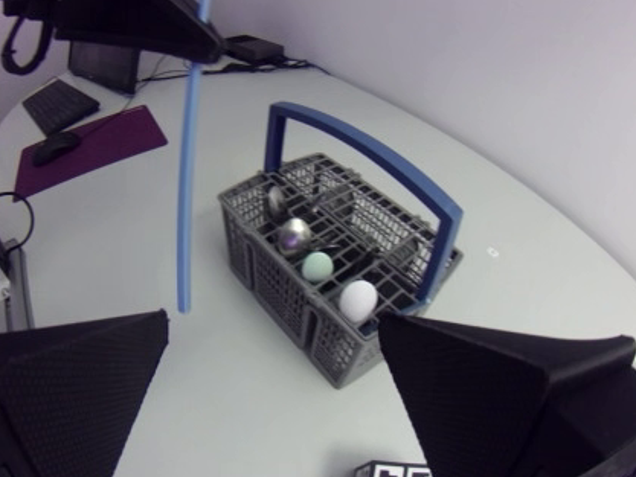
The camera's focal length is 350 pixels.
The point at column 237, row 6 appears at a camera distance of 1142 mm.
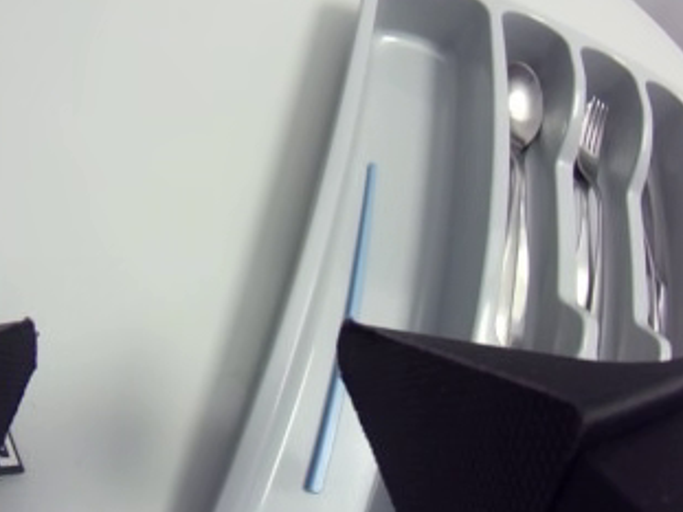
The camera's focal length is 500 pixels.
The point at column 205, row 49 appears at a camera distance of 297 mm.
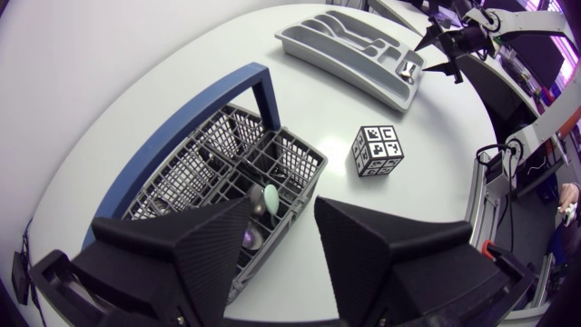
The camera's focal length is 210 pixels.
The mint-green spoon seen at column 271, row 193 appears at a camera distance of 162 mm.
